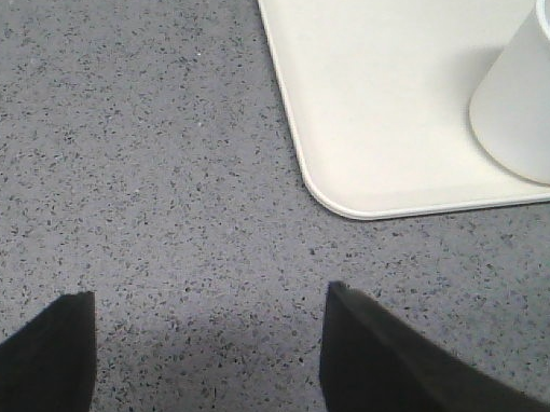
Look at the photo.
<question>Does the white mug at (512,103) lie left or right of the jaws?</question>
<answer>right</answer>
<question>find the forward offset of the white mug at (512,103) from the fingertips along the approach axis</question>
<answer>0.197 metres</answer>
